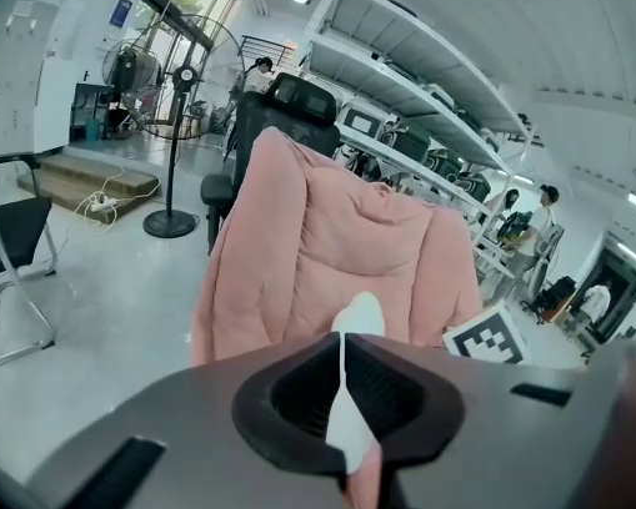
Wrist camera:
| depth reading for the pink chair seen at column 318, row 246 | 402mm |
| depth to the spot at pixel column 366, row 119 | 1056mm |
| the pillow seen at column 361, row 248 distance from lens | 425mm |
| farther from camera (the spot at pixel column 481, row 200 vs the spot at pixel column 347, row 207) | the spot at pixel column 481, row 200 |
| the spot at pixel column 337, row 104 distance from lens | 1008mm |
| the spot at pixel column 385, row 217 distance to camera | 421mm |
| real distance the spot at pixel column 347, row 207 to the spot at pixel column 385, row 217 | 101mm |
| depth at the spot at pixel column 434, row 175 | 1101mm |
